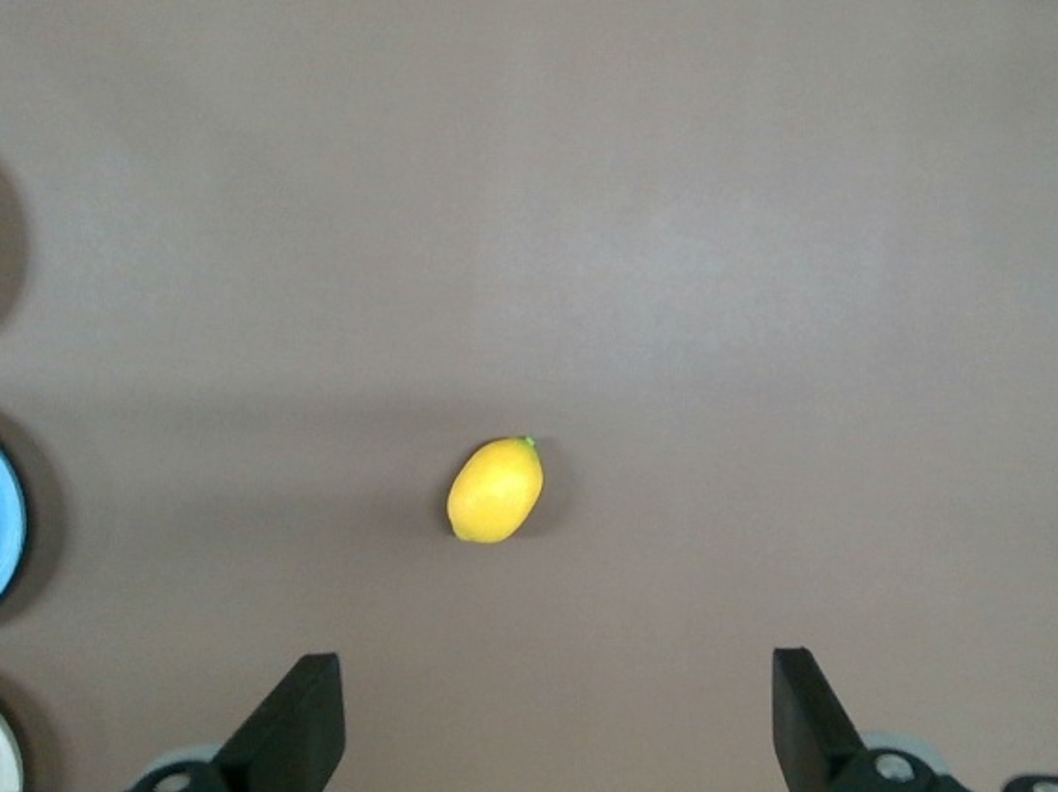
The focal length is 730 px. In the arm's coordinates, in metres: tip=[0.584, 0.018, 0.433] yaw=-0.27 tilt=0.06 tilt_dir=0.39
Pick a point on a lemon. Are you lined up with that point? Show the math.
Lemon: pixel (496, 487)
Spot straight below the gripper: (564, 426)
Error right in the image: about -0.051 m
Error up in the image: about -0.037 m
Image right, in the arm's axes = (cos(yaw), sin(yaw)) = (cos(-0.27), sin(-0.27)) = (0.964, -0.267)
Image up, in the arm's axes = (-sin(yaw), cos(yaw)) = (0.267, 0.964)
Move = error right * image right + error up * image up = -0.051 * (0.964, -0.267) + (-0.037) * (0.267, 0.964) = (-0.059, -0.022) m
Target = tip + move = (0.584, 0.018) + (-0.059, -0.022) = (0.525, -0.004) m
Length of the move = sqrt((-0.059)^2 + (-0.022)^2) = 0.063 m
Lined up (within 0.02 m)? 0.063 >= 0.02, so no
